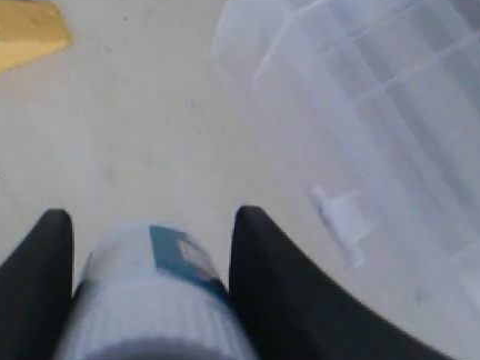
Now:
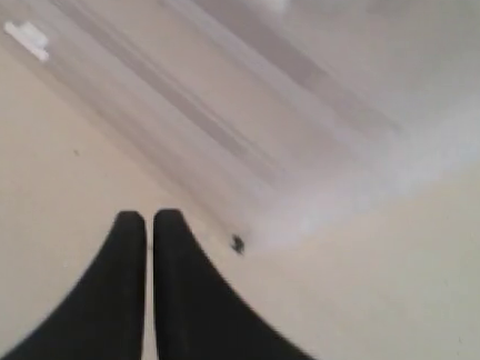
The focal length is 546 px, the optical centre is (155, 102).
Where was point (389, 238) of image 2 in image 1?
out of view
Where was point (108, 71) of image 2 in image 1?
[362, 105]
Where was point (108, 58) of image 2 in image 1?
[371, 95]
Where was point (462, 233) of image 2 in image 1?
out of view
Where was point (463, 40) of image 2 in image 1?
out of view
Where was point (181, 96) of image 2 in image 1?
[428, 146]
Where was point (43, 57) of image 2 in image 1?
[301, 75]
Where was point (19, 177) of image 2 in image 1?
[257, 161]
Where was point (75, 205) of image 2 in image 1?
[293, 199]
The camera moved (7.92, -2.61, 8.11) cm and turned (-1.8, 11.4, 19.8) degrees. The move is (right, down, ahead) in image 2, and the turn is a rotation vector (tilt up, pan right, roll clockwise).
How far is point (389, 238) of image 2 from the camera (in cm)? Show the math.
In image 1: out of view, so can't triangulate
Depth by eye ≈ 33.1 cm
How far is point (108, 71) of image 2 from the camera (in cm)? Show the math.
In image 1: (362, 105)
Lens distortion: small
Without the rotation = (362, 105) rotated by (1.8, -11.4, -19.8) degrees = (234, 40)
Parallax in x = 234 − 108 = 126 px
Pixels from centre = 234 − 155 = 79 px
Depth = (focal length × move right − pixels from centre × move ahead) / parallax = (546 × 7.92 − 79 × 8.11) / 126 = (4324.32 − 640.69) / 126 = 3683.63 / 126 = 29.2 cm
